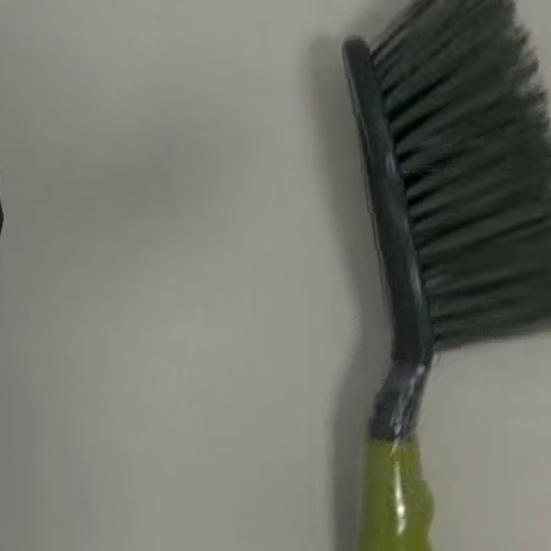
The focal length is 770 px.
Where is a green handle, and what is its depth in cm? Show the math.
Pixel: (399, 501)
Endpoints: (362, 539), (427, 536)
Apparent size = √((427 − 362)² + (539 − 536)²) = 65 px
True size ≈ 2.6 cm
Distance from the camera = focal length × true size / apparent size = 770 × 2.6 / 65 = 30.8 cm
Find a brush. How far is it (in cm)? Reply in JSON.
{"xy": [473, 202], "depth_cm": 29.1}
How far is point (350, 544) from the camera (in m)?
0.32
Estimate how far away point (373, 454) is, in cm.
29.8
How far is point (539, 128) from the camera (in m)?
0.28
